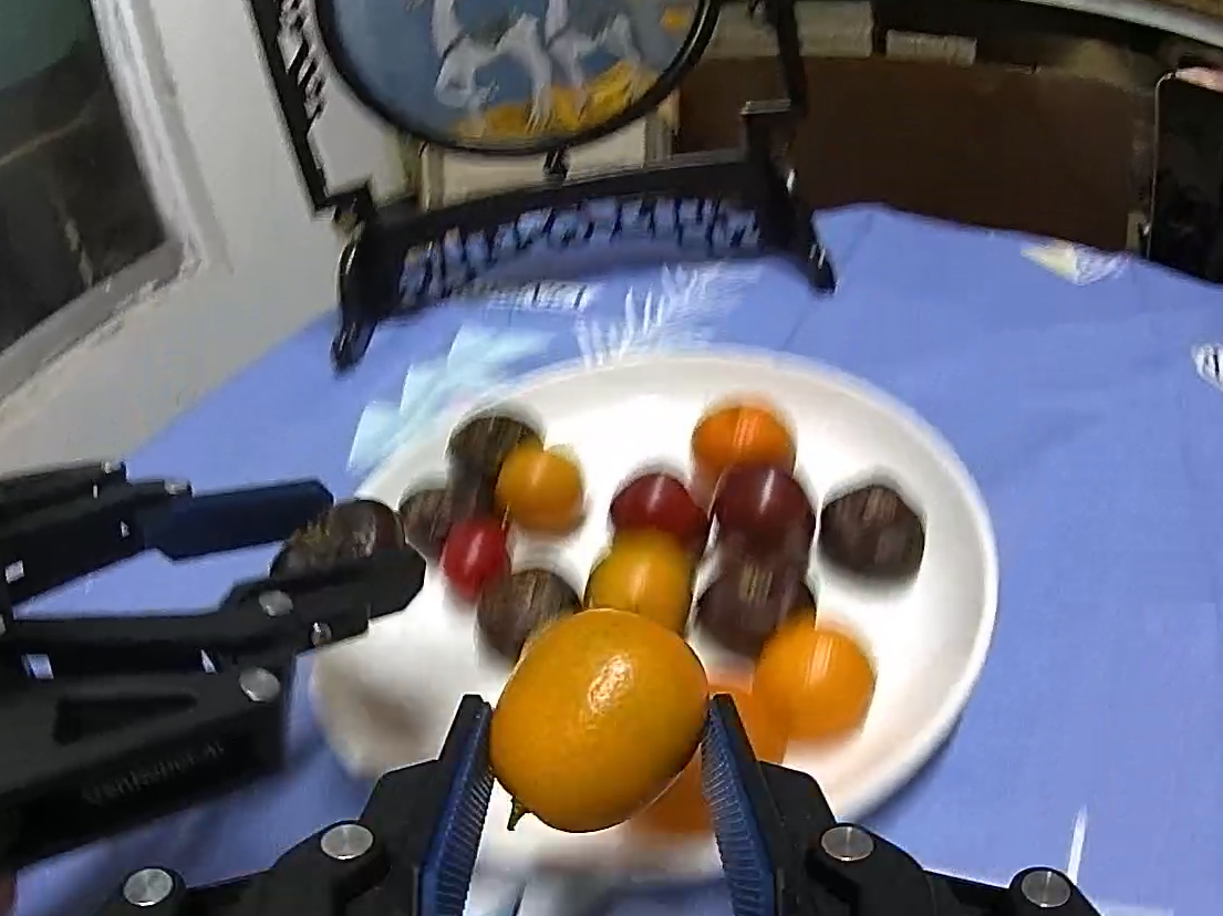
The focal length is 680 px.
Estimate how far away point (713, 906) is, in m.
0.170
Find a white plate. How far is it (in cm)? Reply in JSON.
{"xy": [389, 689], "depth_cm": 23.2}
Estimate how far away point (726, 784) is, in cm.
9.6
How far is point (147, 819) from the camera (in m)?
0.086
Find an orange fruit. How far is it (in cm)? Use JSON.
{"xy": [598, 715], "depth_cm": 10.4}
